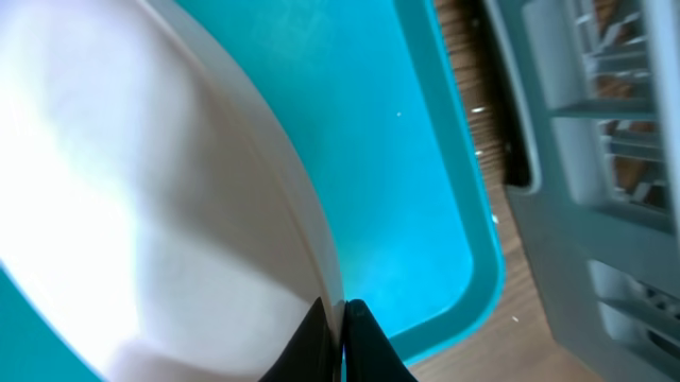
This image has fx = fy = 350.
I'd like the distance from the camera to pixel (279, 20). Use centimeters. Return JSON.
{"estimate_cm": 17.6}

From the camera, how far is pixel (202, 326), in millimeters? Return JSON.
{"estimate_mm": 107}

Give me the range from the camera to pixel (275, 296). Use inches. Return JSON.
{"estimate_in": 3.7}

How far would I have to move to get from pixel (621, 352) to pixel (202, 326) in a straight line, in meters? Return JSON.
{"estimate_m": 0.231}

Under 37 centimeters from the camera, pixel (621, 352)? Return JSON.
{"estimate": true}

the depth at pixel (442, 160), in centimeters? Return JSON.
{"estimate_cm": 21.0}

